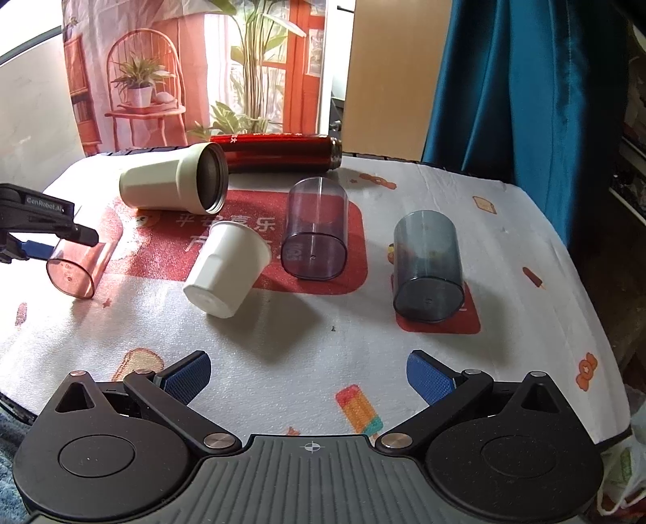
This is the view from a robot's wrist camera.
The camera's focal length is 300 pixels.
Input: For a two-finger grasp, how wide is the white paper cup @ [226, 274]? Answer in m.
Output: ~0.054 metres
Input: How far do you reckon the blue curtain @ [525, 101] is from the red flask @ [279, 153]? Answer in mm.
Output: ~422 millimetres
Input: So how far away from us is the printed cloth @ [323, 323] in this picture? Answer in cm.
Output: ~26.1 centimetres
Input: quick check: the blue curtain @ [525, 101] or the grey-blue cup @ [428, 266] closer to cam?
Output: the grey-blue cup
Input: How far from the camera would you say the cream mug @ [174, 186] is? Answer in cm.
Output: ~30.3 centimetres
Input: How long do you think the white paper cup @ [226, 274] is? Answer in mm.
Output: ~80 millimetres
